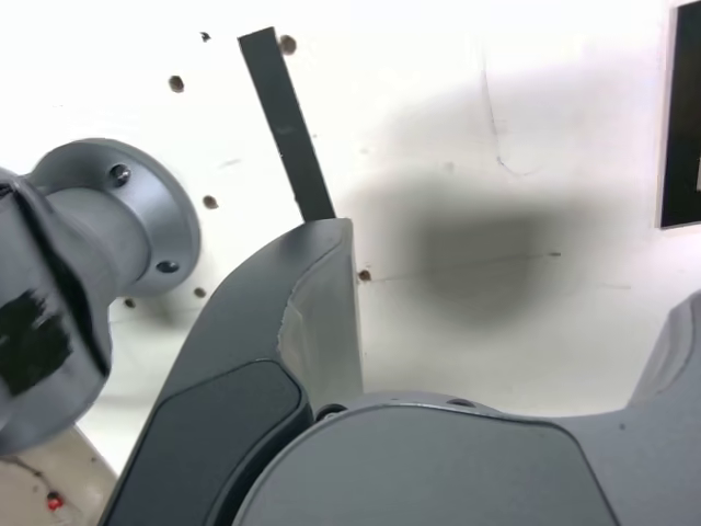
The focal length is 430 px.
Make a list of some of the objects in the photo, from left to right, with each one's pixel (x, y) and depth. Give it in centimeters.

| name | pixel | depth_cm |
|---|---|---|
| black strip | [70, 289] | 20.1 |
| black strip | [263, 58] | 21.2 |
| black strip | [681, 199] | 21.8 |

